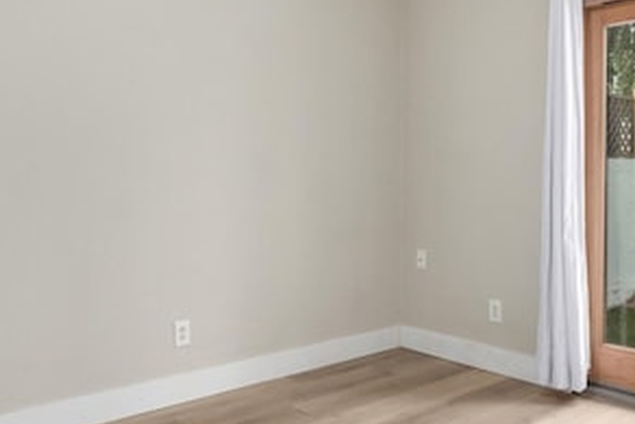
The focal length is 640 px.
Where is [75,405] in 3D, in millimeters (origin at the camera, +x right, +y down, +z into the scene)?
(-1059, 844, 3005)

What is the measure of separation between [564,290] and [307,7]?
2.12m

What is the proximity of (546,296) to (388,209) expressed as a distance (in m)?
1.26

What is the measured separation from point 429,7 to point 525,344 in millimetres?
2135

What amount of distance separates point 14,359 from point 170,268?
2.50 ft

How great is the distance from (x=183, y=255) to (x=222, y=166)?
50 cm

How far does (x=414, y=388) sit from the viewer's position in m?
3.46

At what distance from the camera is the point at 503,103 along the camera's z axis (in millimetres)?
3590

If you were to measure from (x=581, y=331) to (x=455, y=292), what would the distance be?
2.94 ft

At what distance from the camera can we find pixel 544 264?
3.25m

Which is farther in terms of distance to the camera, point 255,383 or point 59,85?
point 255,383

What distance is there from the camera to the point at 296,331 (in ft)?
12.4

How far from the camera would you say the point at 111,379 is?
311 centimetres

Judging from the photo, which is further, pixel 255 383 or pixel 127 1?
pixel 255 383

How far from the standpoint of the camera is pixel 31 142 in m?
2.83

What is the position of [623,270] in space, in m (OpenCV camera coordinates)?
(1.59, 0.30, 3.25)

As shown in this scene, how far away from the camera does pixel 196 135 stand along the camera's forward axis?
331 cm

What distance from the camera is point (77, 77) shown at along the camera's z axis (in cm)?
292

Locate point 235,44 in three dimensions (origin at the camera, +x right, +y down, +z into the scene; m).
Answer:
(-0.43, -0.90, 3.41)

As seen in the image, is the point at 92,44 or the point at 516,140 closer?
the point at 92,44

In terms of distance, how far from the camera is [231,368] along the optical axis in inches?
138
